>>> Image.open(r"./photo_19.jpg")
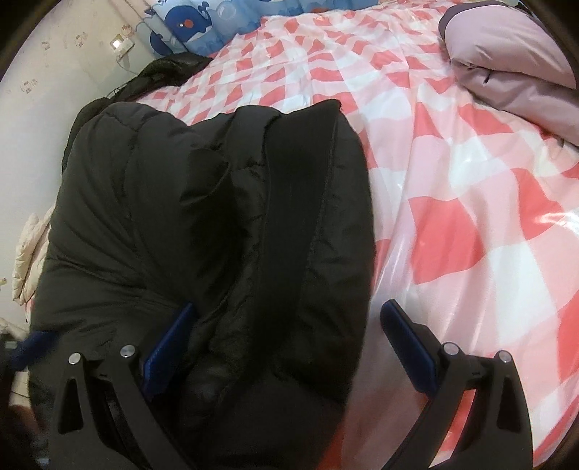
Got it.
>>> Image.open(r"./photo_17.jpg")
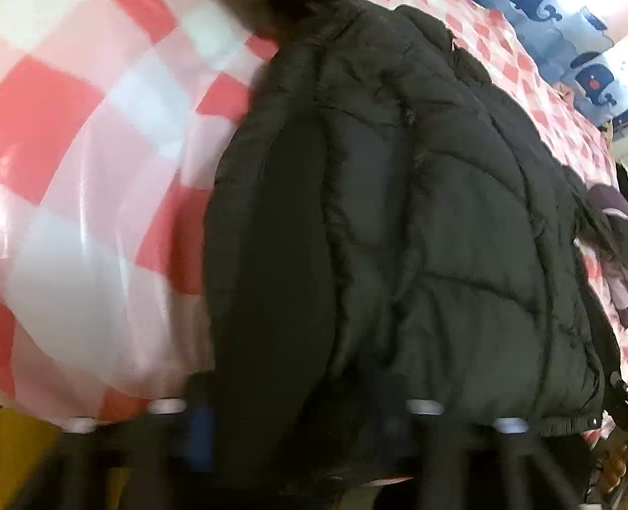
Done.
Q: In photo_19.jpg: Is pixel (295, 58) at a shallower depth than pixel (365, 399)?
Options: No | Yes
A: No
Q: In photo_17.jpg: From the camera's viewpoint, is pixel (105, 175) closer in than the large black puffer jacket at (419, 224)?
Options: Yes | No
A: Yes
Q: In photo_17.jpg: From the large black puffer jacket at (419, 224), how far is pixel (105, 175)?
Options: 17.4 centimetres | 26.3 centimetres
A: 17.4 centimetres
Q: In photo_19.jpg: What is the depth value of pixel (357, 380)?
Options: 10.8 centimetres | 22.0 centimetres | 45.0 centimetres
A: 10.8 centimetres
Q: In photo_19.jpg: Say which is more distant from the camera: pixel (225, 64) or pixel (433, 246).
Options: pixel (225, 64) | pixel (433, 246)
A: pixel (225, 64)
